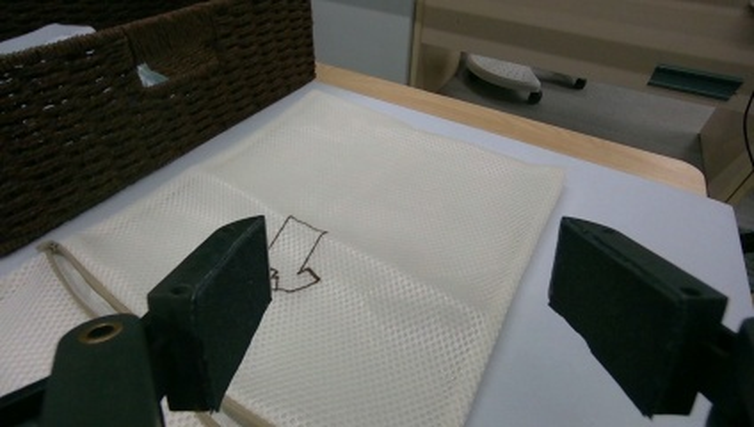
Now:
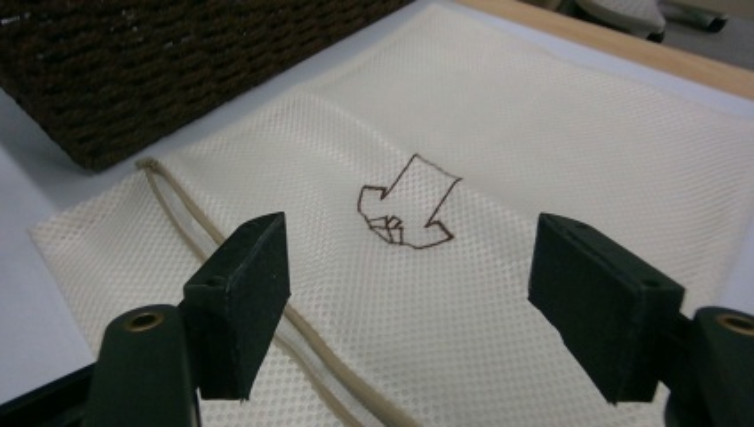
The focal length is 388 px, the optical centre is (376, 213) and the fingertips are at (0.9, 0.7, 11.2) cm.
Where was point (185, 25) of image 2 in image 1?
[84, 126]
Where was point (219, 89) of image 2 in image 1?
[120, 176]
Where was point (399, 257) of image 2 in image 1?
[274, 300]
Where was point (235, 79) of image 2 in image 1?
[135, 165]
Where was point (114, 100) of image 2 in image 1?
[14, 194]
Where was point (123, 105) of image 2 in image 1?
[24, 198]
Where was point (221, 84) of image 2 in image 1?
[122, 171]
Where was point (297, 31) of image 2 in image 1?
[193, 121]
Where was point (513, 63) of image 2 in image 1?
[376, 134]
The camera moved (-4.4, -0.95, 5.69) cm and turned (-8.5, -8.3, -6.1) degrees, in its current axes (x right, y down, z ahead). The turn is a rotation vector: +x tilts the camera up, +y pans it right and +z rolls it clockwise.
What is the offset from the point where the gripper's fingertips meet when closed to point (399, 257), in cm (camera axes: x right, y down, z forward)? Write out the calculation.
Match in image 1: (274, 300)
Lens distortion: small
With the camera's turn undone = (274, 300) rotated by (8.5, 8.3, 6.1) degrees = (328, 232)
Disparity in x = 328 - 399 = -71 px
Pixels from centre = 328 - 376 = -48 px
Depth = (focal length * move right - pixels from centre * move ahead) / disparity = (388 * (-4.4) - (-48) * 5.69) / (-71) = (-1707.2 - (-273.12)) / (-71) = -1434.08 / (-71) = 20.2 cm
Right of the camera = (x - centre x) * depth / focal length = (399 - 376) * 20.2 / 388 = 1.2 cm
Down from the camera = (y - centre y) * depth / focal length = (257 - 213) * 20.2 / 388 = 2.3 cm
Offset = (right, down, depth) - fingertips = (1.2, 2.3, 20.2) - (0.9, 0.7, 11.2) = (0.3, 1.6, 9.0) cm
Between the fingers? no
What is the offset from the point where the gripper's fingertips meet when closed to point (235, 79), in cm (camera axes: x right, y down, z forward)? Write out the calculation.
Match in image 1: (135, 165)
Lens distortion: small
With the camera's turn undone = (135, 165) rotated by (8.5, 8.3, 6.1) degrees = (209, 89)
Disparity in x = 209 - 235 = -26 px
Pixels from centre = 209 - 376 = -167 px
Depth = (focal length * move right - pixels from centre * move ahead) / disparity = (388 * (-4.4) - (-167) * 5.69) / (-26) = (-1707.2 - (-950.23)) / (-26) = -756.97 / (-26) = 29.1 cm
Right of the camera = (x - centre x) * depth / focal length = (235 - 376) * 29.1 / 388 = -10.6 cm
Down from the camera = (y - centre y) * depth / focal length = (79 - 213) * 29.1 / 388 = -10.1 cm
Offset = (right, down, depth) - fingertips = (-10.6, -10.1, 29.1) - (0.9, 0.7, 11.2) = (-11.5, -10.8, 17.9) cm
Between the fingers? no
